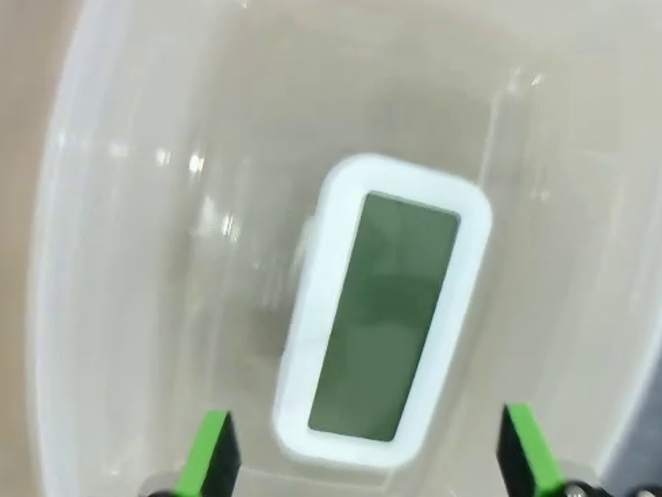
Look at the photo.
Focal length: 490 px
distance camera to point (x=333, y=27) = 22.3 centimetres
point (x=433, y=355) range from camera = 20.2 centimetres
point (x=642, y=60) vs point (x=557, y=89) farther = point (x=557, y=89)
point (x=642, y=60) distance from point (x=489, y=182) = 10.6 centimetres
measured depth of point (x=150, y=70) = 22.2 centimetres
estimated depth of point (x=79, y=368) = 24.7 centimetres
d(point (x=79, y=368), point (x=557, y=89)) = 29.6 centimetres
